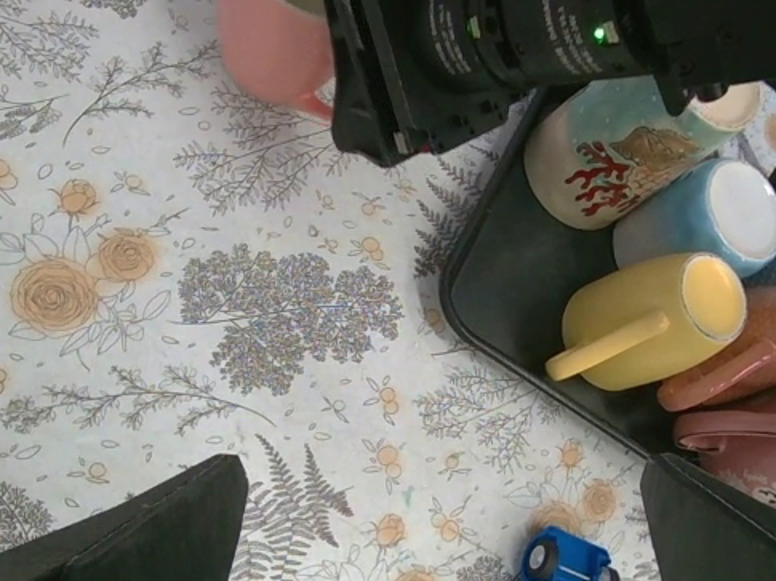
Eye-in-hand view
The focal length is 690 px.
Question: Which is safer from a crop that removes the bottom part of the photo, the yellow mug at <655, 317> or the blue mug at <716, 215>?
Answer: the blue mug

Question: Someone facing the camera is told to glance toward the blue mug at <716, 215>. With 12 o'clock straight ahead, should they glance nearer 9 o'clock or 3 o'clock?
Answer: 9 o'clock

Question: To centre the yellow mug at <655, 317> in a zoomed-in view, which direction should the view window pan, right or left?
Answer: right

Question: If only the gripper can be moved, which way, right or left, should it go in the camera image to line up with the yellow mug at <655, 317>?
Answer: right

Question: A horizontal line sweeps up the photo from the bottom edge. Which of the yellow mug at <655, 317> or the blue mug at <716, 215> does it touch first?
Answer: the yellow mug

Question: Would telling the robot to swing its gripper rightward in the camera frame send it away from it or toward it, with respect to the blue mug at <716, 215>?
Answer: toward it

